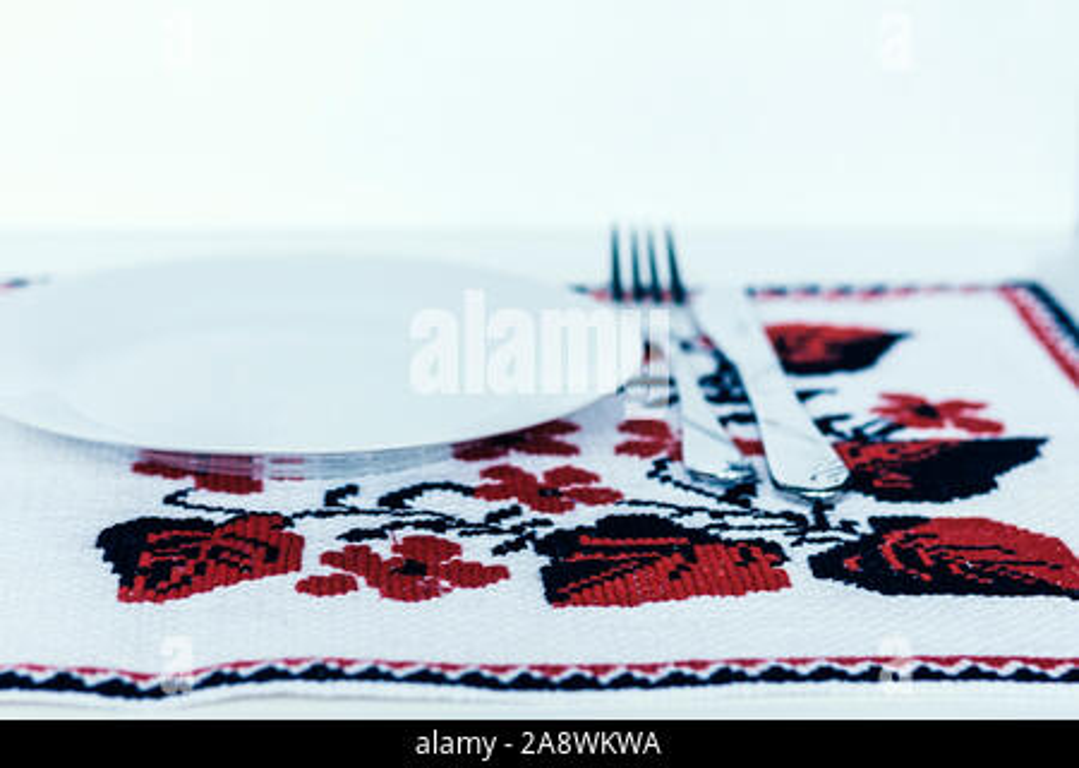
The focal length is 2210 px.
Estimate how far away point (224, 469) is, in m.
0.69
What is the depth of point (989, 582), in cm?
64.4
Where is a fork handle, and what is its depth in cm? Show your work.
Pixel: (701, 416)
Opposite edges: (672, 313), (722, 481)
Size in the image = √((722 - 672)² + (481 - 313)²) = 175 px
Real size ≈ 5.7 cm
Depth = focal length × real size / size in the image = 2210 × 5.7 / 175 = 72.0 cm
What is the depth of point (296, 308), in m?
0.81
